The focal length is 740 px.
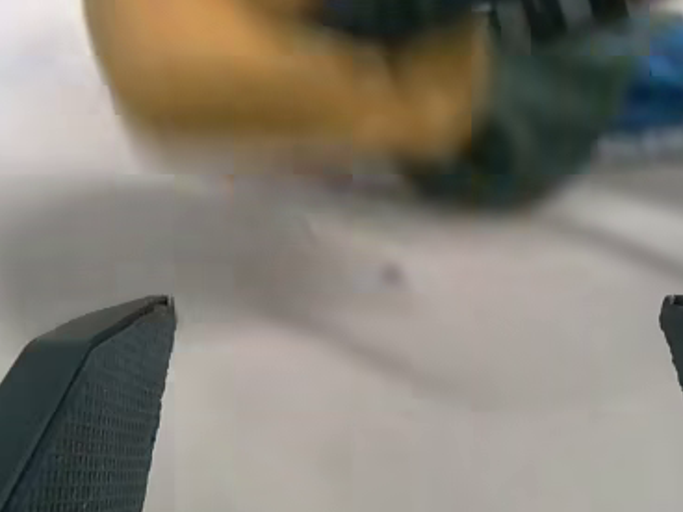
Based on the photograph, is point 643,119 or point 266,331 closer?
point 266,331

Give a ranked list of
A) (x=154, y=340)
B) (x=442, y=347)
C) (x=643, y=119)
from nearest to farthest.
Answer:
1. (x=154, y=340)
2. (x=442, y=347)
3. (x=643, y=119)

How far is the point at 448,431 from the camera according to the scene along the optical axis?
18.5cm

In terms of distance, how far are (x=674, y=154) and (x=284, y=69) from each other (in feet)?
0.585

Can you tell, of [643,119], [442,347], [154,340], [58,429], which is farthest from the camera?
[643,119]

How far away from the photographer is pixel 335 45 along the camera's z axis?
0.584 feet

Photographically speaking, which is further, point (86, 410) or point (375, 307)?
point (375, 307)

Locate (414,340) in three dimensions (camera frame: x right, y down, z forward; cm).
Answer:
(2.1, 2.4, 20.9)

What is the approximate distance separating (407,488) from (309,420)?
32 mm

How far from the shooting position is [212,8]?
6.82 inches

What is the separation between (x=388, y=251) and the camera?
0.784ft

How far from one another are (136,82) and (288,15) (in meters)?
0.044

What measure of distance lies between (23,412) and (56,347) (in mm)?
10

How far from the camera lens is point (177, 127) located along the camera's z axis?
16.9 cm

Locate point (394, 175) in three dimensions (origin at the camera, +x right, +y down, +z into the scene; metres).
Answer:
(0.020, -0.030, 0.270)

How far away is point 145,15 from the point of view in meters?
0.166

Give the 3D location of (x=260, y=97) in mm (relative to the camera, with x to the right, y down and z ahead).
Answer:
(-18, -36, 168)

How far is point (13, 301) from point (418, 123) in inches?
5.35

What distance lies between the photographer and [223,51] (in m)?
0.166

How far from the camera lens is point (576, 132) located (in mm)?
263

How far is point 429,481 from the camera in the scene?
173 millimetres

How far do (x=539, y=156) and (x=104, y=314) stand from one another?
198mm

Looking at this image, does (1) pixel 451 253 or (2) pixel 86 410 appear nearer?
(2) pixel 86 410
